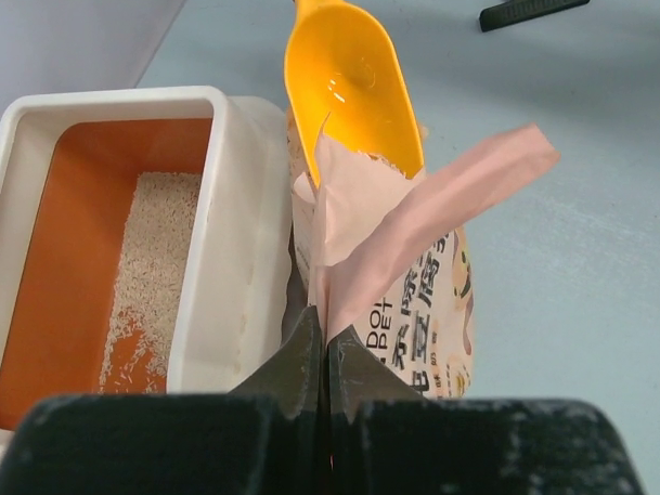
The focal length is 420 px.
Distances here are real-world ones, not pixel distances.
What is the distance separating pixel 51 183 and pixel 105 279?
0.400 feet

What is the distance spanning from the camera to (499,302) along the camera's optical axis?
1.257 feet

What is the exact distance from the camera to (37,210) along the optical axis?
419 mm

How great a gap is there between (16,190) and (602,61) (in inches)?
22.12

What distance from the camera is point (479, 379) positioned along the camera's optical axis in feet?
1.23

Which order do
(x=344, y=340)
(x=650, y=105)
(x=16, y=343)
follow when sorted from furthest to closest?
1. (x=16, y=343)
2. (x=650, y=105)
3. (x=344, y=340)

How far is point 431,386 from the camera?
0.703ft

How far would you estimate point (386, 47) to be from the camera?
212 millimetres

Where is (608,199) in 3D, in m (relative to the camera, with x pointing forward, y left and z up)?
(0.374, -0.248, 0.043)

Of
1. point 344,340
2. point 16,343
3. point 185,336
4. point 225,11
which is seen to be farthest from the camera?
point 225,11

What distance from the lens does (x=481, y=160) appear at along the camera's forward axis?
0.12 metres

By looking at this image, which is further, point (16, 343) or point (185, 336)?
point (16, 343)

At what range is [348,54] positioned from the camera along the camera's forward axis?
22.2 centimetres

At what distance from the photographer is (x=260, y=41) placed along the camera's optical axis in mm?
519

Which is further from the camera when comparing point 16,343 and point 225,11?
point 225,11

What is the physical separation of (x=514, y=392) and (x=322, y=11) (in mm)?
332

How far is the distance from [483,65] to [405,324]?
1.126ft

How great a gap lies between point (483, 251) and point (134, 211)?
15.77 inches

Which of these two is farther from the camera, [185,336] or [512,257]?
[512,257]

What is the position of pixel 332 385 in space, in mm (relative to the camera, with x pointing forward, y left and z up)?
(80, 0, -26)

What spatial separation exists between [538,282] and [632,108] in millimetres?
181

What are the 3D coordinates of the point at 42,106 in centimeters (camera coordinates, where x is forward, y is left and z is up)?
(37.0, 25.2, 12.4)

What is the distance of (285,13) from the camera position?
1.692 feet
